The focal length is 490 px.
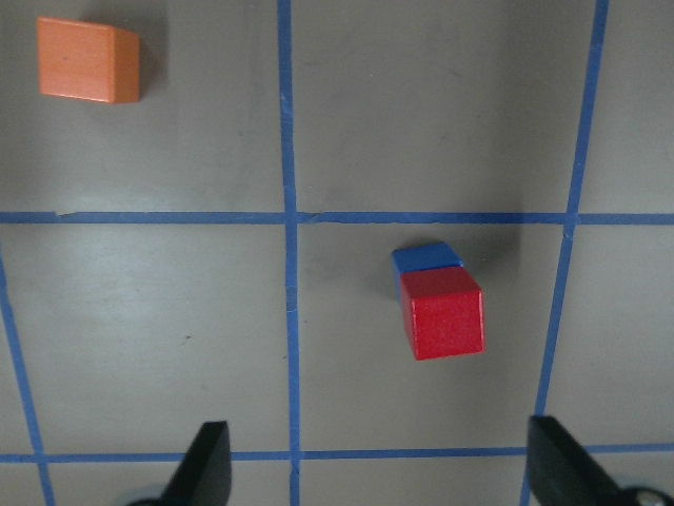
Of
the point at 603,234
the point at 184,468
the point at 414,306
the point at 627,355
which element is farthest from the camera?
the point at 627,355

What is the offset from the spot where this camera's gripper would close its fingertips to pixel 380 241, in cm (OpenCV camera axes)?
(2.3, -6.7, 25.4)

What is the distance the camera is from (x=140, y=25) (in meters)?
0.356

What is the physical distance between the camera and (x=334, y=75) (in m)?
0.372

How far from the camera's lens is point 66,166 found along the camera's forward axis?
0.385 m

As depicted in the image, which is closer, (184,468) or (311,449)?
(184,468)

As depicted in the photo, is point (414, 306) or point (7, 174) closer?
point (414, 306)

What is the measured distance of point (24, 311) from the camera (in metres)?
0.421

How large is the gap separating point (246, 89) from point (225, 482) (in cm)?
30.3

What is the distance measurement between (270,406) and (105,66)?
0.313 meters

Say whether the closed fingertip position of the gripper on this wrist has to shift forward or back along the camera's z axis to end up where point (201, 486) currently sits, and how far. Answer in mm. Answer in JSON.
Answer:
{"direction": "back", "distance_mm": 43}

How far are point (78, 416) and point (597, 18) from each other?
1.818ft

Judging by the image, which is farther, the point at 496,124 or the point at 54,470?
the point at 54,470

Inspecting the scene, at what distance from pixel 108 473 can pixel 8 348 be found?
0.154 metres

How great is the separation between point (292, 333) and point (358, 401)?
94mm

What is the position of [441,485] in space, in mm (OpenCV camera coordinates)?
(104, 236, 497)

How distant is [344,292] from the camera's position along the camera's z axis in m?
0.427

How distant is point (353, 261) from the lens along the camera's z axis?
419 mm

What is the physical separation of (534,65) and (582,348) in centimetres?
25.6

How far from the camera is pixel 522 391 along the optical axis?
0.465m

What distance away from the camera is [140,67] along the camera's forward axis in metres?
0.365

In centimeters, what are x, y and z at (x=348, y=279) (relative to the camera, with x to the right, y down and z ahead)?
(0.8, 2.3, 42.4)

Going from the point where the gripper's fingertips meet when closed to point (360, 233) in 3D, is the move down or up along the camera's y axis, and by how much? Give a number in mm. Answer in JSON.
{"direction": "up", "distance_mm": 74}

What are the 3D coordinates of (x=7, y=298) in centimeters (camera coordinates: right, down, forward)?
(-28.3, 3.9, 41.7)

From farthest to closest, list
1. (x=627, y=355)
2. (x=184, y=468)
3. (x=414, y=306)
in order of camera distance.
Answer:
(x=627, y=355)
(x=414, y=306)
(x=184, y=468)

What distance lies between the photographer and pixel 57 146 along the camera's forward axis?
14.96 inches

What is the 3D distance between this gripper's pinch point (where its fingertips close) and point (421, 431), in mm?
342
